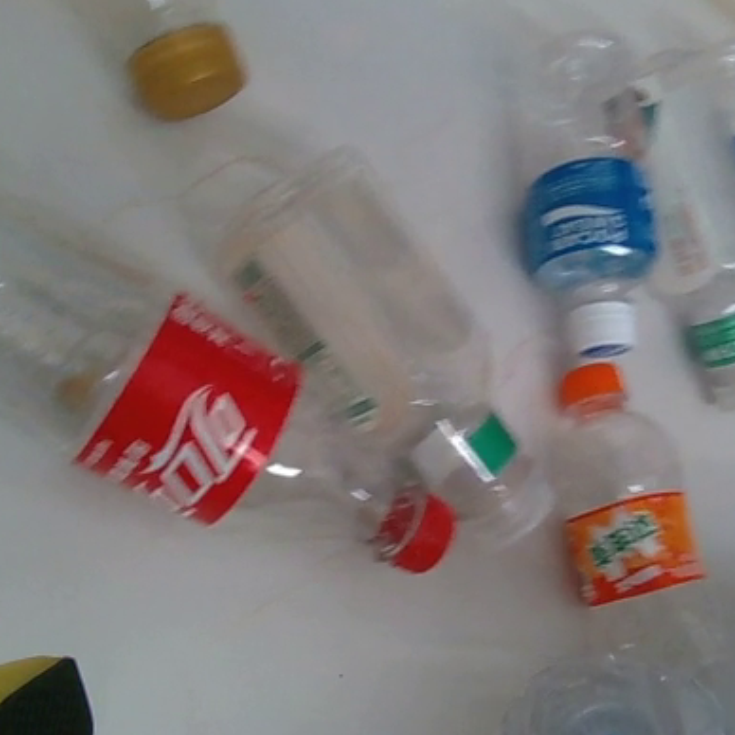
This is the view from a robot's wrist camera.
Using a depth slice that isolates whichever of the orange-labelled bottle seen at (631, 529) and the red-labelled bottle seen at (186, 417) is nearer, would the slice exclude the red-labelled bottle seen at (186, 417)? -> No.
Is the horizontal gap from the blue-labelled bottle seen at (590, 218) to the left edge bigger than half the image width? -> Yes.
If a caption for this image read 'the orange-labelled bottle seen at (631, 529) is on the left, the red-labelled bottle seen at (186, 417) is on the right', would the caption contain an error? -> Yes.
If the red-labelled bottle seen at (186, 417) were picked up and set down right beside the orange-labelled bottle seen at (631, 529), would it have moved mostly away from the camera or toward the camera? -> Away from the camera.
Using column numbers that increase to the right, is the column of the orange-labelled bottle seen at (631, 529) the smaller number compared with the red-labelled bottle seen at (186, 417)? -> No.
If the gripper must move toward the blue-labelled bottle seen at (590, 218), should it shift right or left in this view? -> Right.
